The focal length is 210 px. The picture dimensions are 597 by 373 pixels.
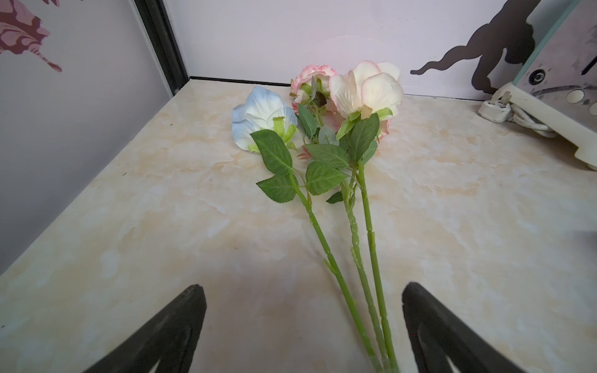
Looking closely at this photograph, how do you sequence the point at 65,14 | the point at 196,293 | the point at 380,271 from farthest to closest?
the point at 65,14, the point at 380,271, the point at 196,293

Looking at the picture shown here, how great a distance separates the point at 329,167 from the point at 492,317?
16.6 centimetres

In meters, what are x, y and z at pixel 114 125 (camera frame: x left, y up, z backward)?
(0.291, 0.078, -0.324)

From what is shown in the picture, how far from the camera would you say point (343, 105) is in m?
0.221

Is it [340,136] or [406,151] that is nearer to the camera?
[340,136]

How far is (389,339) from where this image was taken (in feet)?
0.478

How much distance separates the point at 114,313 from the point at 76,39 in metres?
0.322

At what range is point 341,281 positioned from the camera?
0.547ft

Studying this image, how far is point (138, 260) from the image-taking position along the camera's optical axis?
0.571 ft

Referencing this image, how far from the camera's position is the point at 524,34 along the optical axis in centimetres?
35.2

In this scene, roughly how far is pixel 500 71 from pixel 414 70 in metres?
0.156

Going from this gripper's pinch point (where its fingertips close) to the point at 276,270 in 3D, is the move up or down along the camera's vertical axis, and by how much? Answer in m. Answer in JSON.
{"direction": "down", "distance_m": 0.021}

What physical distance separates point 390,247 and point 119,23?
0.476 m

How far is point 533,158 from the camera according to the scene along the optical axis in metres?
0.287

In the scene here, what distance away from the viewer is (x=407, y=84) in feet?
1.342

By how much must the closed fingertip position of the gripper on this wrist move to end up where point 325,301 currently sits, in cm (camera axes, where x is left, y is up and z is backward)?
(-1.9, -3.8, -6.6)

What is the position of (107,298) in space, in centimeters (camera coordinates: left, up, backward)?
(14.4, -8.4, -15.5)

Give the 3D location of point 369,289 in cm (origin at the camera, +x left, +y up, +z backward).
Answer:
(-5.5, -8.3, -16.9)

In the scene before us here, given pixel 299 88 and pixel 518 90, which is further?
pixel 518 90

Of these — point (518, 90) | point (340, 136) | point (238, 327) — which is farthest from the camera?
point (518, 90)

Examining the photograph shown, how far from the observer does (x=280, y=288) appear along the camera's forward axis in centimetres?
16.5

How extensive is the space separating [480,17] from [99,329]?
0.588 meters

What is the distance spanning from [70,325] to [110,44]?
35.0cm

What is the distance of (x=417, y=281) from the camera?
17.4 centimetres

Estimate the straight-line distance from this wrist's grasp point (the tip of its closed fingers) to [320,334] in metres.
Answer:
0.075

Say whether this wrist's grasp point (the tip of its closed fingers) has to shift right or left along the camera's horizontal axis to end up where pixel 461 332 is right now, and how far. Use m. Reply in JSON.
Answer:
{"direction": "right", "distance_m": 0.051}

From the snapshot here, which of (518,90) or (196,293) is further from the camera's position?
(518,90)
